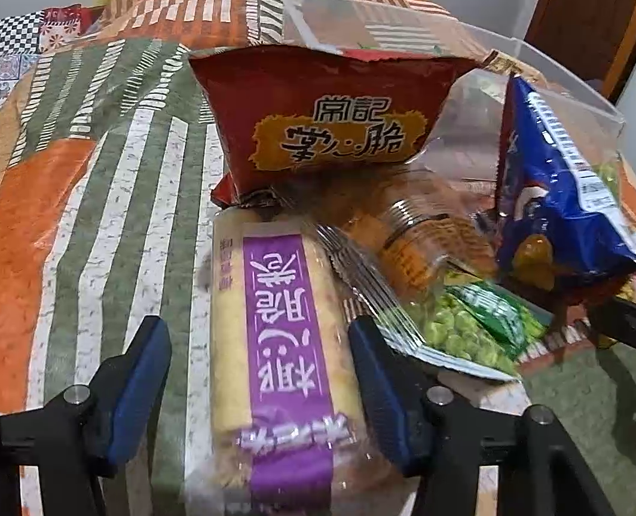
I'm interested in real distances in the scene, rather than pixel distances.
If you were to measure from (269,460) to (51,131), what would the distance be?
24.5 cm

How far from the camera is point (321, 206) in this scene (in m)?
0.142

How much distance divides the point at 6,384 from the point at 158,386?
0.230ft

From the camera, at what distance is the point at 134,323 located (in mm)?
120

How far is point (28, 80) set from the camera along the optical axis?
0.214 metres

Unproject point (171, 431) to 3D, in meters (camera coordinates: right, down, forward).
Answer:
(-0.043, 0.055, 0.099)

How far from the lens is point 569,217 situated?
0.376 ft

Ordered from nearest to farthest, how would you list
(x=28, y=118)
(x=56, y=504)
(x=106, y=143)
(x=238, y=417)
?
(x=56, y=504), (x=238, y=417), (x=106, y=143), (x=28, y=118)

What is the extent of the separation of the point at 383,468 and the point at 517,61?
318 mm

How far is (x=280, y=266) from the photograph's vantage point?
5.01 inches

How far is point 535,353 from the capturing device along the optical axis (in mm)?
136

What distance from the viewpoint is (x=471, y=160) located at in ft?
0.718

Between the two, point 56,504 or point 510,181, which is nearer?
point 56,504

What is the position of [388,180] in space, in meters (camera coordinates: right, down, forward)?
(0.028, -0.029, 0.139)

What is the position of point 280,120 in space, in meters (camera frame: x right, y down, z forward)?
(-0.011, -0.043, 0.110)

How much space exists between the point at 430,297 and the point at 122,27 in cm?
48.7

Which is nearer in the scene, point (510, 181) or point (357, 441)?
point (357, 441)

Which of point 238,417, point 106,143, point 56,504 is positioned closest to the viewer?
point 56,504

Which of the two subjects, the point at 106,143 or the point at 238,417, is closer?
the point at 238,417

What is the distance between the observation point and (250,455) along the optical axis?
87 mm

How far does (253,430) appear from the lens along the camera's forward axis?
3.47 inches

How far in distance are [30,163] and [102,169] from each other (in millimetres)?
85

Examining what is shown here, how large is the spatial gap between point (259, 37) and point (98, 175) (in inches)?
13.62
